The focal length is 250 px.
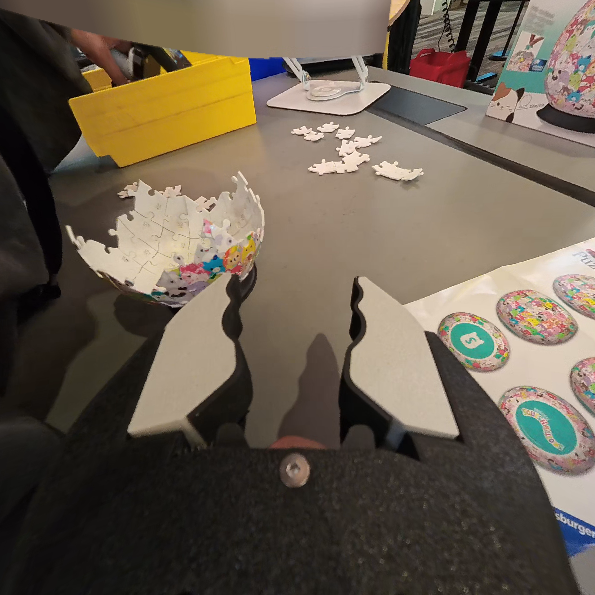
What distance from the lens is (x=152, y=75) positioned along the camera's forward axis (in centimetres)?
44.8

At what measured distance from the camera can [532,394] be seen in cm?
15.4

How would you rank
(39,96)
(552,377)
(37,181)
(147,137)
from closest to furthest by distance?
(552,377), (37,181), (39,96), (147,137)

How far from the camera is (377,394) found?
68mm

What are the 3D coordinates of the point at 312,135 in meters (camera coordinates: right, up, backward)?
(0.025, 0.273, -0.421)

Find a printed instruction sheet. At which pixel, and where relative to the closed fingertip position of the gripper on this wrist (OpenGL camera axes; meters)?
[483, 289], offset (0.151, -0.004, -0.059)

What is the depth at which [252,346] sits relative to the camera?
19.8 cm

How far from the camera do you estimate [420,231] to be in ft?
0.831

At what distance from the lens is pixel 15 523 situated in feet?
0.478

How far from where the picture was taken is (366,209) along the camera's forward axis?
28.5 centimetres

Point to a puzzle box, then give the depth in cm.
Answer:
(547, 64), 30.5 cm

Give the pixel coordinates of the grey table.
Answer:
(370,225)

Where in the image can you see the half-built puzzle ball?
[174, 244]

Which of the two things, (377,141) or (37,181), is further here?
(377,141)

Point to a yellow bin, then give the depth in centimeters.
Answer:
[167,106], 40.7 centimeters

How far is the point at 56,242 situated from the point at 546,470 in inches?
17.71

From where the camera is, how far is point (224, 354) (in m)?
0.079

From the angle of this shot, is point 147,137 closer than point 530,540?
No

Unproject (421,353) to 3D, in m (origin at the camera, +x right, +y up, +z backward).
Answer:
(0.040, -0.018, -0.081)

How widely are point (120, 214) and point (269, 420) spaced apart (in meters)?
0.352

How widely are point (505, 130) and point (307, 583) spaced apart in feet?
1.673

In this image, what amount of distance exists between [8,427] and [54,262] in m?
0.182
